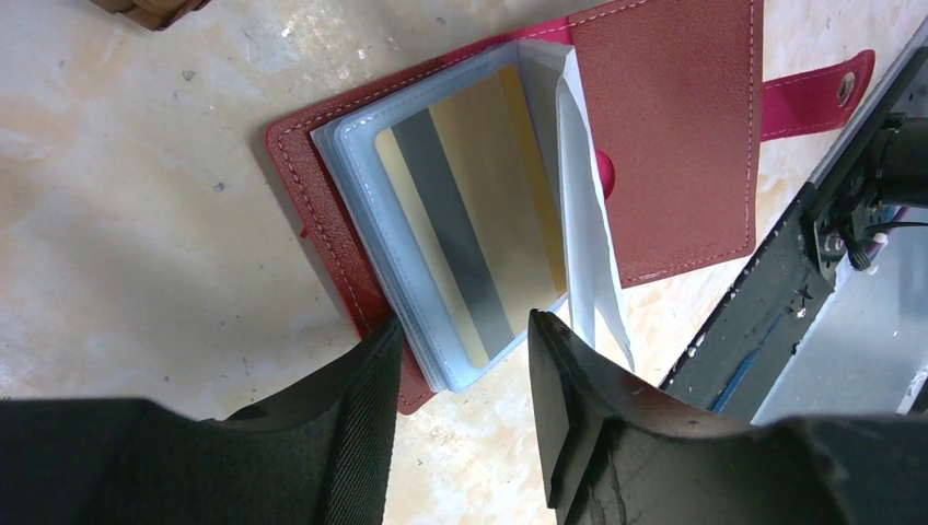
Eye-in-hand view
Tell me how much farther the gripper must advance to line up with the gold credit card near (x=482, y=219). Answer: Something like 24mm.
